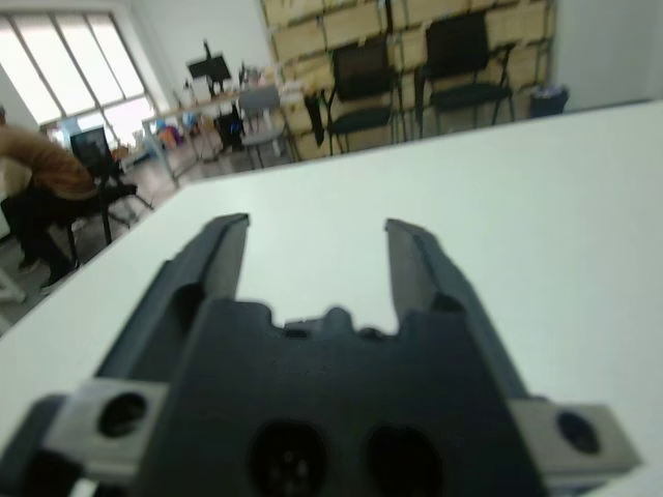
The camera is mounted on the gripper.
- Quick check: how far is the spot at pixel (x=580, y=58) from the spot at pixel (x=537, y=51) (meters)? Roughly is fine. Just the number.
= 0.3
- Quick check: how far is the spot at pixel (x=519, y=114) from the spot at pixel (x=431, y=127) (meters)? Roughly is fine. Just the number.
= 0.7
- Quick check: how far is the spot at pixel (x=297, y=409) from the spot at pixel (x=366, y=161) (meters)? Roughly is fine. Just the number.
= 0.6
- Depth check: which is nearer the camera, the spot at pixel (x=580, y=58) or the spot at pixel (x=366, y=161)?
= spot at pixel (x=366, y=161)
- What distance separates the spot at pixel (x=537, y=51) from the camera (meters)? Roughly is fine. Just the number.
= 2.2
